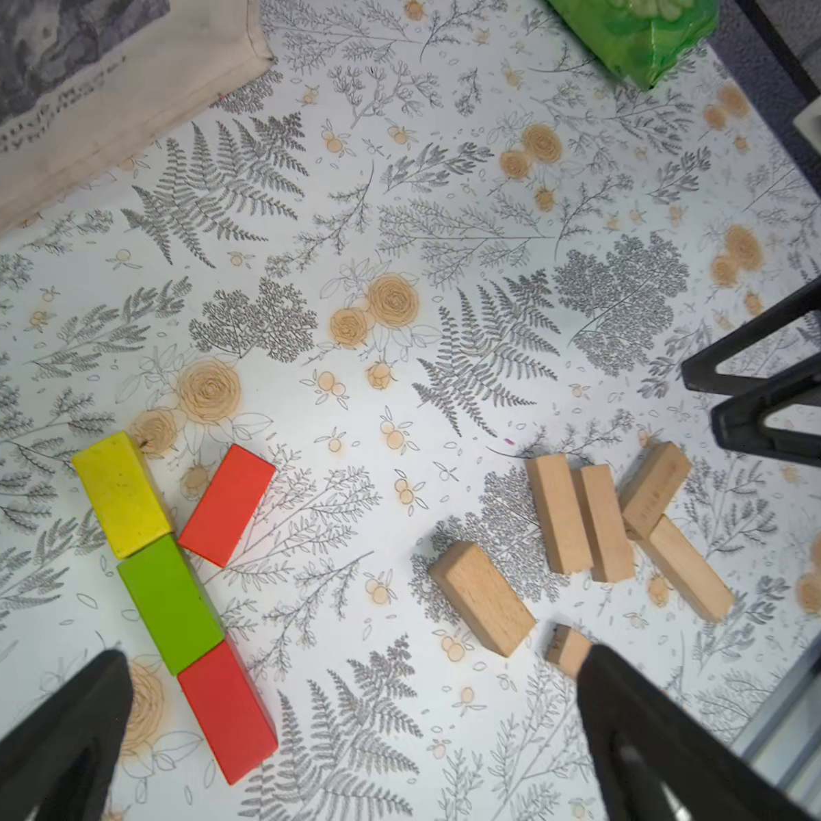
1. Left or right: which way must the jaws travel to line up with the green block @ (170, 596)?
Left
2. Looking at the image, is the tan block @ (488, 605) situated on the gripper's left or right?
Right
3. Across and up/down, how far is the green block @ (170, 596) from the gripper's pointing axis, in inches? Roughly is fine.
4 in left, 4 in down
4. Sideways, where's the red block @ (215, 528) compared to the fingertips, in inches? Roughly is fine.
3 in left
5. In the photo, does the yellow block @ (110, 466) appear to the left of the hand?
Yes
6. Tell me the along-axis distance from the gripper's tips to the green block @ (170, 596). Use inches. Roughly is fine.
4 in
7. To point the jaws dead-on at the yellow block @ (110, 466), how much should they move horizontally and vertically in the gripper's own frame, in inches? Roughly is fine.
5 in left, 2 in down
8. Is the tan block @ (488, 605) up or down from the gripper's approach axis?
Down
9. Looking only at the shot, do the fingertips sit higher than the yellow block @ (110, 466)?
No
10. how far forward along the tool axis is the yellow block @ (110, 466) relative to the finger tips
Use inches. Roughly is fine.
6 in
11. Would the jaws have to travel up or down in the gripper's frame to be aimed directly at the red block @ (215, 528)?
Down
